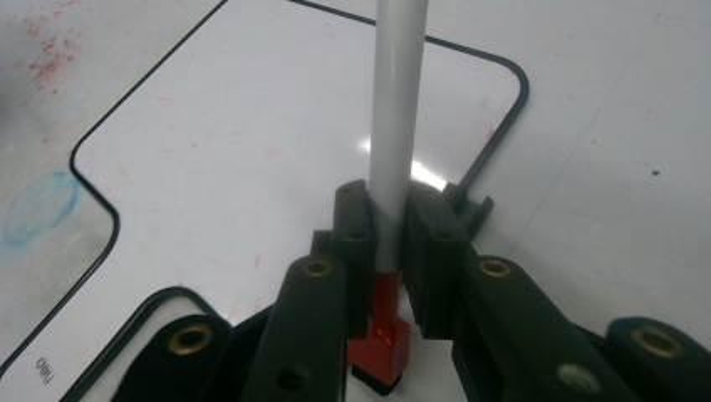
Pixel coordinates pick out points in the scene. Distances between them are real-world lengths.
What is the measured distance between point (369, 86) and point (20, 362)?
0.641 ft

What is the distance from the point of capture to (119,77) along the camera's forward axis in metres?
0.239

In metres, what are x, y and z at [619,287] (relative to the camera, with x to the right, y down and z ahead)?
(0.084, 0.027, 0.114)

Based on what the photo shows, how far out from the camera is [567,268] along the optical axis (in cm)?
12.0

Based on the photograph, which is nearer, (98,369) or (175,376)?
(175,376)

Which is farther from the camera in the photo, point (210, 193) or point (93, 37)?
point (93, 37)

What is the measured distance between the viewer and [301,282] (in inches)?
2.66

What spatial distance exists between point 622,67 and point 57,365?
263mm

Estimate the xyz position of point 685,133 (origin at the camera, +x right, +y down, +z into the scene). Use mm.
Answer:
(118, -24, 130)

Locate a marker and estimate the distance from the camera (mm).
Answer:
[394,126], 86 mm

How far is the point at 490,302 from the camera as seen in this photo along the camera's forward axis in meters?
0.062

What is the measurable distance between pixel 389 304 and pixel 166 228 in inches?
4.73

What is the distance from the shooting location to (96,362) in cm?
14.6

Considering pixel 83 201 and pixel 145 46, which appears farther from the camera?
pixel 145 46

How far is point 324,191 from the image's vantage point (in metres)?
0.153

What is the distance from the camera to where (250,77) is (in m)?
0.198

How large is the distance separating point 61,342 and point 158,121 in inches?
4.58

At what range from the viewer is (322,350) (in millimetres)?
52
